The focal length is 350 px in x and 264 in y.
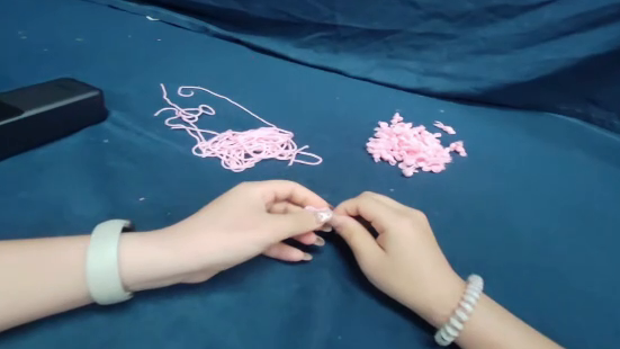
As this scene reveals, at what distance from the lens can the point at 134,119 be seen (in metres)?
0.412

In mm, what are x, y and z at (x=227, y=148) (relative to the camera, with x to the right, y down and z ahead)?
(-90, -39, 398)

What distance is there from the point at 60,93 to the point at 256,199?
0.247m

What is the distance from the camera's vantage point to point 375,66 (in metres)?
0.631

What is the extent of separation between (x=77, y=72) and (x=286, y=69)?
1.009ft

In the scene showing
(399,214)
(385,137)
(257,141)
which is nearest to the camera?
(399,214)

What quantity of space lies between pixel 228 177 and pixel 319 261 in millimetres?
141

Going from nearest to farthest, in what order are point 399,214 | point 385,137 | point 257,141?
point 399,214 → point 257,141 → point 385,137

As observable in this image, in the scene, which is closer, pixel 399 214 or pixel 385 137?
pixel 399 214

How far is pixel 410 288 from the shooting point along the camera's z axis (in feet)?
0.886

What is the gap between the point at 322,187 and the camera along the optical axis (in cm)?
38.5

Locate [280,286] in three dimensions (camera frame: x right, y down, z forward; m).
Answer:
(-0.020, 0.105, 0.295)

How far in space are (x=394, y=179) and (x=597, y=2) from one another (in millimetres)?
475

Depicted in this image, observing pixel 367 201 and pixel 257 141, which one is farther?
pixel 257 141

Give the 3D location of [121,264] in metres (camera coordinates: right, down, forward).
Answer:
(-0.107, 0.065, 0.232)

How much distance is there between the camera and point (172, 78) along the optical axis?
50.0 cm

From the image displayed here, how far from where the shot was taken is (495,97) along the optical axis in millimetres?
615

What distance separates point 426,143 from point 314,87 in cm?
22.7

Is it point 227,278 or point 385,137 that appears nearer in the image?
point 227,278

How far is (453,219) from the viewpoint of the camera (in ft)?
1.304

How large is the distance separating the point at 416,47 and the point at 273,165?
0.437 m

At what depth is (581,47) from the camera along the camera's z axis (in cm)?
50.5

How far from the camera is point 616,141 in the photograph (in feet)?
2.084
